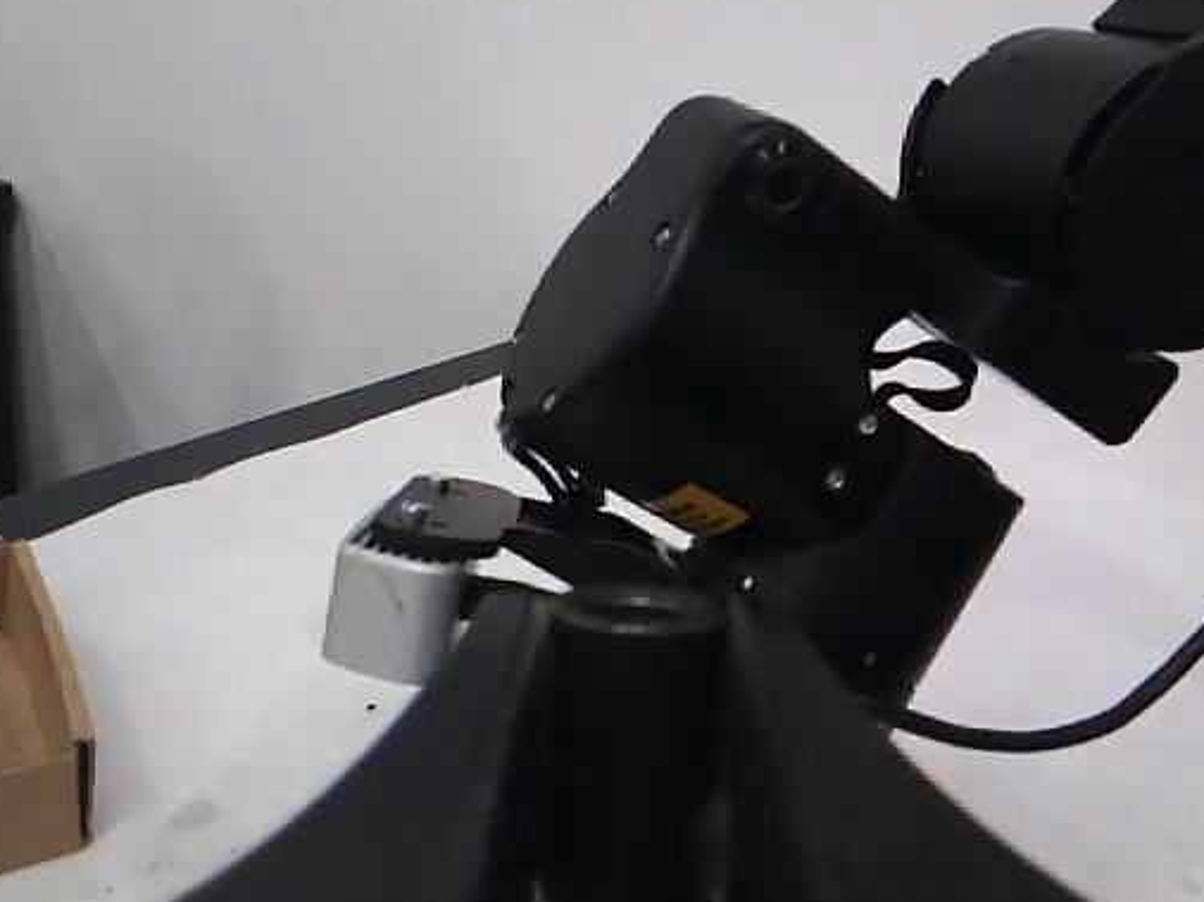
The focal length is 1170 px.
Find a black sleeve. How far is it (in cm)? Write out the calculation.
Location: (624, 805)
Edge pixels: (549, 784), (718, 792)
Apparent size = sqrt((718 - 549)^2 + (792 - 784)^2) = 169 px
Actual size ≈ 1.5 cm
Distance from the camera = focal length * actual size / apparent size = 1170 * 1.5 / 169 = 10.4 cm
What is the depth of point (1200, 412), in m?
0.728
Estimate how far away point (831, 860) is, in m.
0.073
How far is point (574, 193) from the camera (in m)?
0.948
